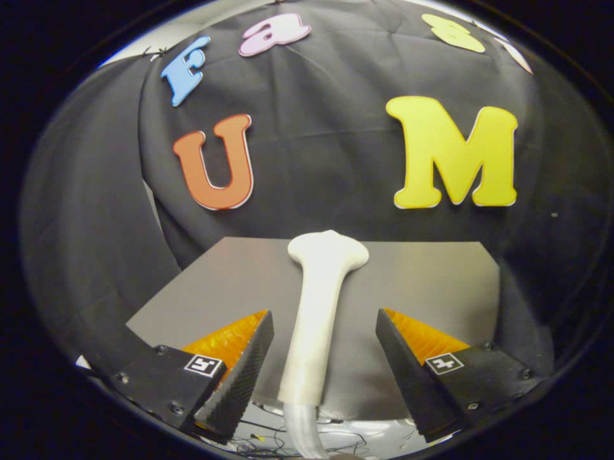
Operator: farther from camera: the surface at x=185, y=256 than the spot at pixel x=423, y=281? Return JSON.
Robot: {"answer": true}
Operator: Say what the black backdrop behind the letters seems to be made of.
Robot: It seems to be made of fabric.
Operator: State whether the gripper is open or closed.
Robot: The gripper is open, with its two fingers apart.
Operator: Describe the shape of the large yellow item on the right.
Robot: It is shaped like a capital letter M.
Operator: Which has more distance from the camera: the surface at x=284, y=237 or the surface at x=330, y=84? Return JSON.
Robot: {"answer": "surface at x=284, y=237"}
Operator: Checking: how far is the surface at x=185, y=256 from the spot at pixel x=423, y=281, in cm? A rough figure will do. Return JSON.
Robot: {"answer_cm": 76}
